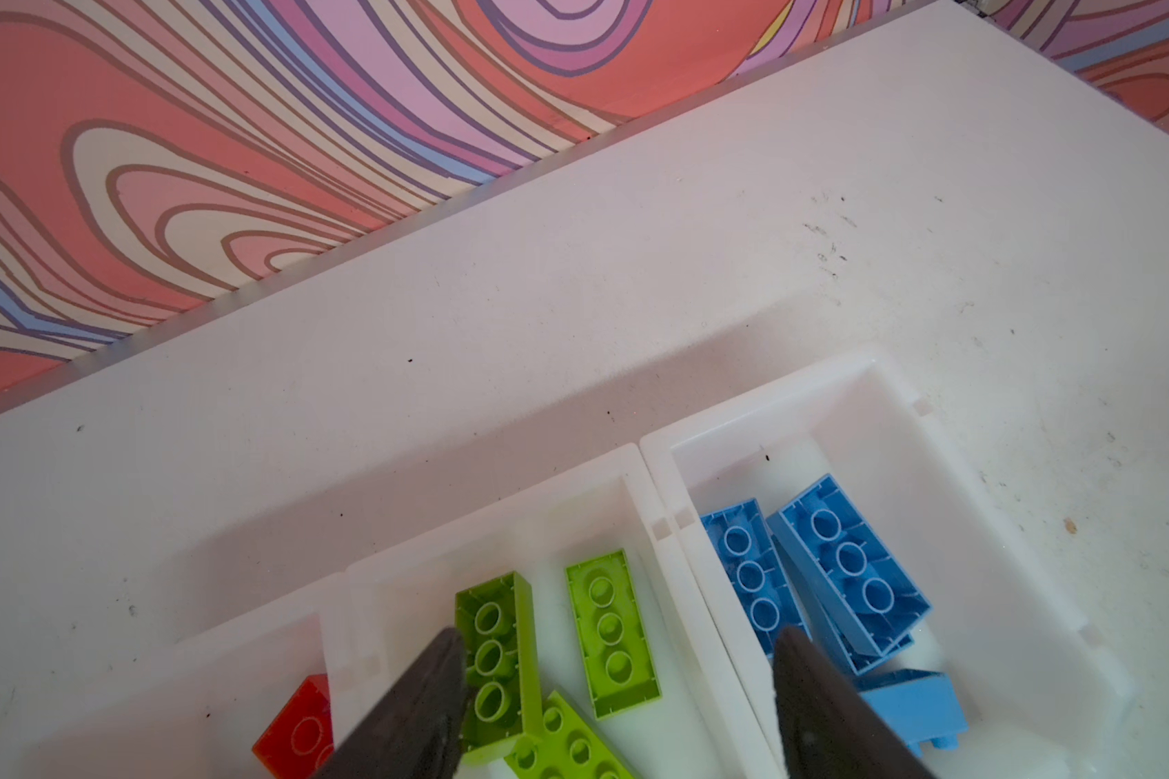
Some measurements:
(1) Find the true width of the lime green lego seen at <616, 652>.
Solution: ~0.031 m
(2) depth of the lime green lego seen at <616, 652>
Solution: ~0.220 m
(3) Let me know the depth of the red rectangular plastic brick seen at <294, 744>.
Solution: ~0.198 m
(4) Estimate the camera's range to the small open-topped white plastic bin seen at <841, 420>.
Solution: ~0.240 m
